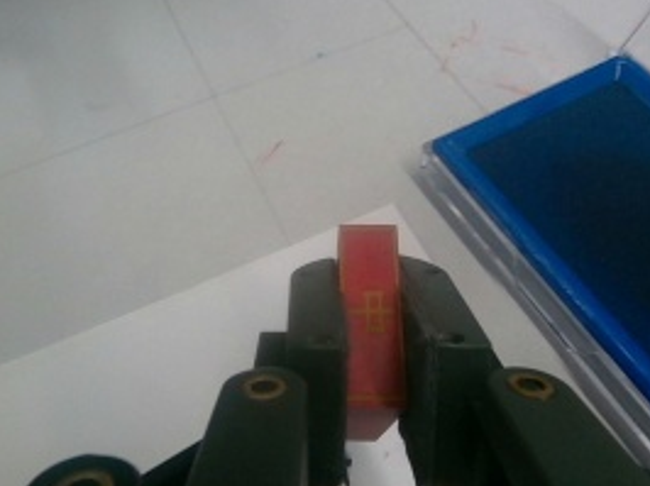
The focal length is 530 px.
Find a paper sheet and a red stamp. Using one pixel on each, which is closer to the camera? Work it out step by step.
Paper sheet: at (155, 348), depth ≈ 16.8 cm
Red stamp: at (370, 330), depth ≈ 9.0 cm
Compare the depths: 9.0 < 16.8
Closer to the camera: red stamp
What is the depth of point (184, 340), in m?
0.17
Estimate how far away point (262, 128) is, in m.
0.21
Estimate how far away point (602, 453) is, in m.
0.06
